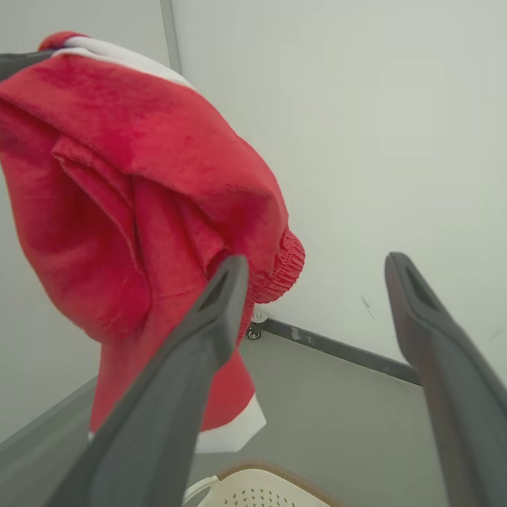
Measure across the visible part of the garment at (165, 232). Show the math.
True size: about 10.4 cm
Edge pixels: (40, 280), (279, 189)
Apparent size = sqrt((279 - 40)^2 + (280 - 189)^2) = 256 px
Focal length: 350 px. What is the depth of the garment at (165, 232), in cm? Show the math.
Depth = focal length * true size / apparent size = 350 * 10.4 / 256 = 14.2 cm
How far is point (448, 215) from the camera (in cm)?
61.9
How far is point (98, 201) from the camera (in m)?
0.131
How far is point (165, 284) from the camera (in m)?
0.154
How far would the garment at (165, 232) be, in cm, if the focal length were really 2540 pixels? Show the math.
Depth = focal length * true size / apparent size = 2540 * 10.4 / 256 = 103.2 cm
